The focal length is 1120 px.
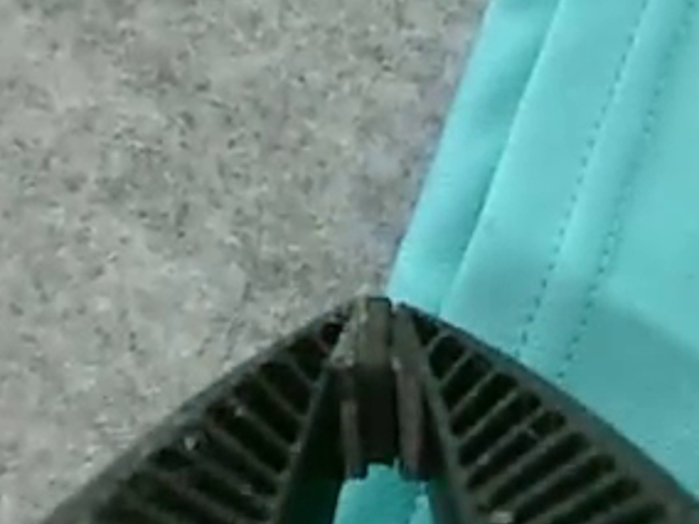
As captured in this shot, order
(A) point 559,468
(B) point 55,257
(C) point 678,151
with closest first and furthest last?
(A) point 559,468
(C) point 678,151
(B) point 55,257

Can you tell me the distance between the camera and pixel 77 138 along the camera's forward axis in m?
0.16

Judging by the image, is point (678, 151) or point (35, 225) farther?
point (35, 225)

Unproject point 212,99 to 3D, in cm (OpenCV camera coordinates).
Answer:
(-1.9, -2.3, 15.7)

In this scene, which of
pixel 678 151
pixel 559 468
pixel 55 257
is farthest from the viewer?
pixel 55 257

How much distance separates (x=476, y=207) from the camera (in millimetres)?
144

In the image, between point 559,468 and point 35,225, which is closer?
point 559,468

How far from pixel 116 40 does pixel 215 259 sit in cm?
3.4

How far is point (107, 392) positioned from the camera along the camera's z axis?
0.519 feet

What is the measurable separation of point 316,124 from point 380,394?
49 millimetres

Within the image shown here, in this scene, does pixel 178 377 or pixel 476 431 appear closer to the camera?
pixel 476 431

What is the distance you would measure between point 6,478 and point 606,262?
86 mm

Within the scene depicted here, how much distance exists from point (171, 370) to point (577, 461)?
73 mm

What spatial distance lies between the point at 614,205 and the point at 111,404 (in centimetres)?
7.3

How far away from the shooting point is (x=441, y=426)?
0.11 meters

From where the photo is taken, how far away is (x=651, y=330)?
5.48 inches

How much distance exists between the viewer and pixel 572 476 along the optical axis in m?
0.10

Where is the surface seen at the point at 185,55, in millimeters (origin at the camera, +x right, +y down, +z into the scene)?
(-23, -29, 157)

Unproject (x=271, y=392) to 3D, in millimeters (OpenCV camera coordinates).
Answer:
(-8, 13, 115)

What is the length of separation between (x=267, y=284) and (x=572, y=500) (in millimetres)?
70

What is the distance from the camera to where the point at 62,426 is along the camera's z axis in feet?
0.52

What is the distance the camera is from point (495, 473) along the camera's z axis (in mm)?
101

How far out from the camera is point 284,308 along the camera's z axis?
156 millimetres
